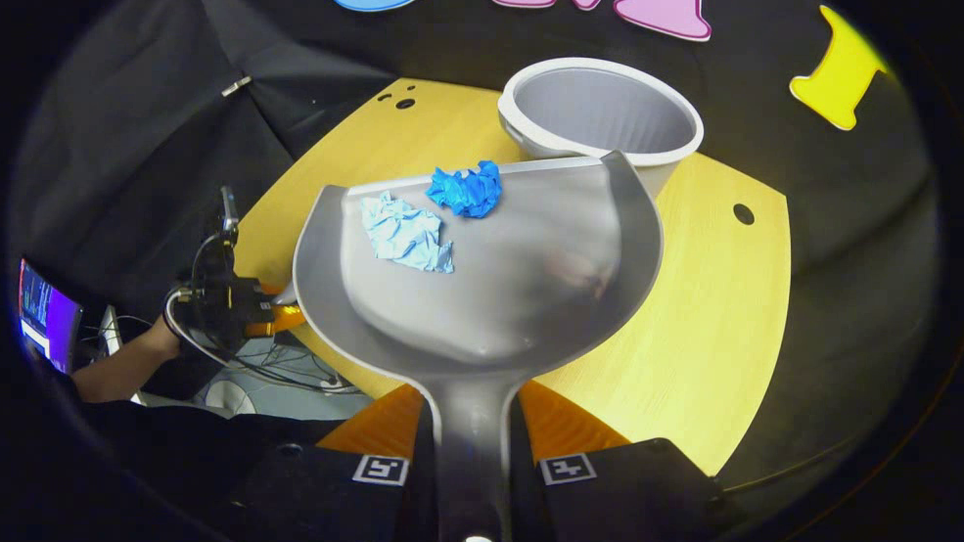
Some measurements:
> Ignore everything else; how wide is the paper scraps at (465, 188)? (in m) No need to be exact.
approx. 0.05 metres
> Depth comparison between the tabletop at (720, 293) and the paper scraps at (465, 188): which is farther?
the tabletop
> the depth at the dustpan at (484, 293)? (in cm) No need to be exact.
approx. 17 centimetres
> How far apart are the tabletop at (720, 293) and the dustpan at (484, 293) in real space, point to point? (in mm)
approx. 396 millimetres
